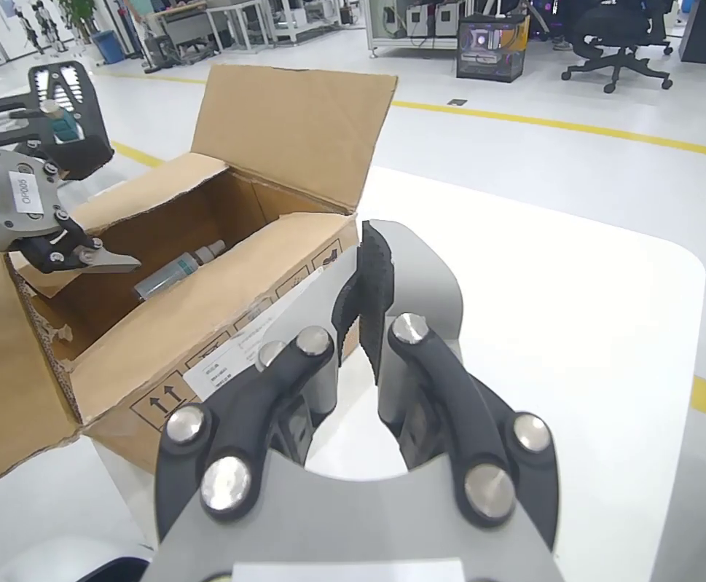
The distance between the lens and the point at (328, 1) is 436.1 centimeters.
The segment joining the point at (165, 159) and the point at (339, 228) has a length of 262.8 centimeters.
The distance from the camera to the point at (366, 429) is 34.4 centimeters.
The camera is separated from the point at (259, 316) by 27.1 centimeters.
